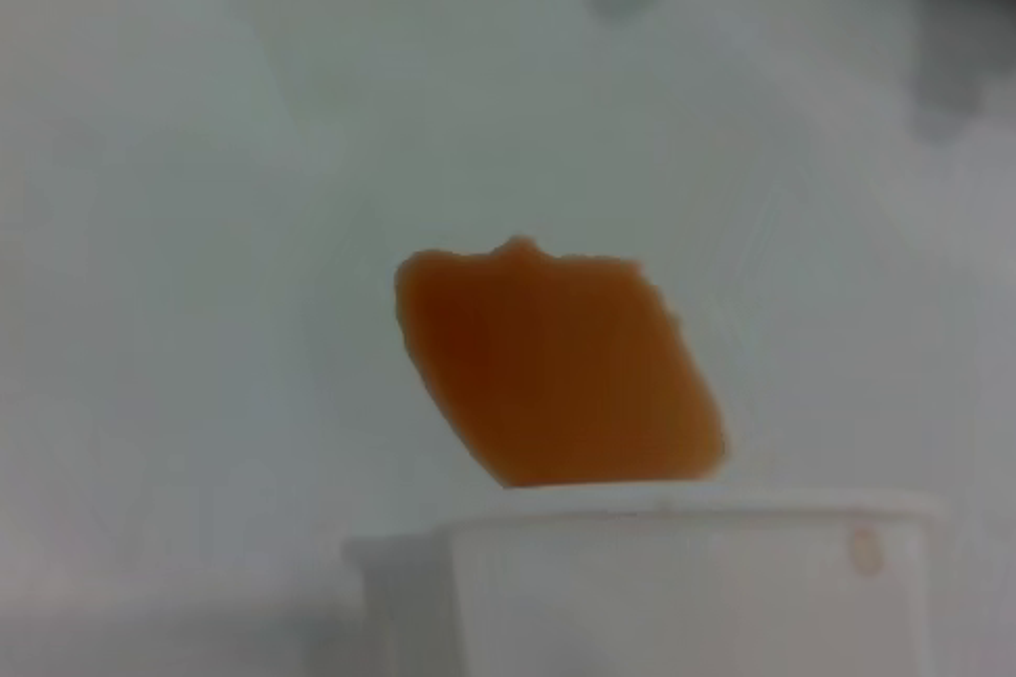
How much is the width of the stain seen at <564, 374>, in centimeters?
5.1
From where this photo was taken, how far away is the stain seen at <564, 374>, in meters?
0.235
